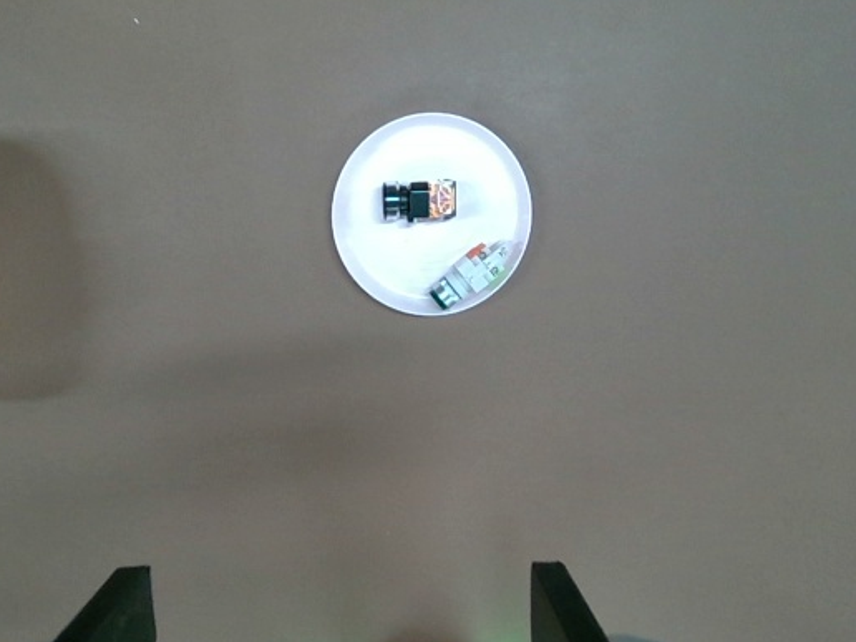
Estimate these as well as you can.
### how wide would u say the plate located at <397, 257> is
Roughly 18.3 cm

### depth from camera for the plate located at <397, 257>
Roughly 61.3 cm

